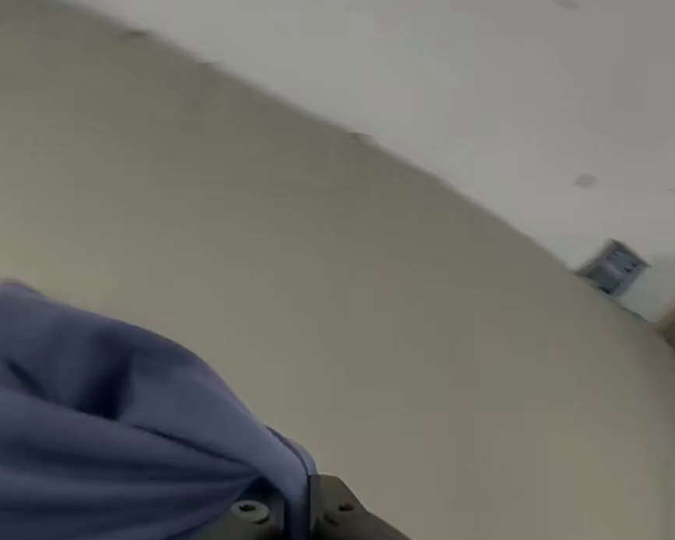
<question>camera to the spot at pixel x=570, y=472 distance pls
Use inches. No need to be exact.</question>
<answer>Maybe 19 in.</answer>
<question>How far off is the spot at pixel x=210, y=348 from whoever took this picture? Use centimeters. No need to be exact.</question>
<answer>Estimated at 34 cm.</answer>
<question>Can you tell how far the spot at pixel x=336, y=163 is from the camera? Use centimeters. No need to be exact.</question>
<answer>Depth: 72 cm.</answer>
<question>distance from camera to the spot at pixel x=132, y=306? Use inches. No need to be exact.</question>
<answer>Its depth is about 13 in.</answer>
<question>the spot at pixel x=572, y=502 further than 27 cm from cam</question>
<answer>Yes</answer>
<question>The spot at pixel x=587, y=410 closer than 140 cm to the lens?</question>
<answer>Yes</answer>
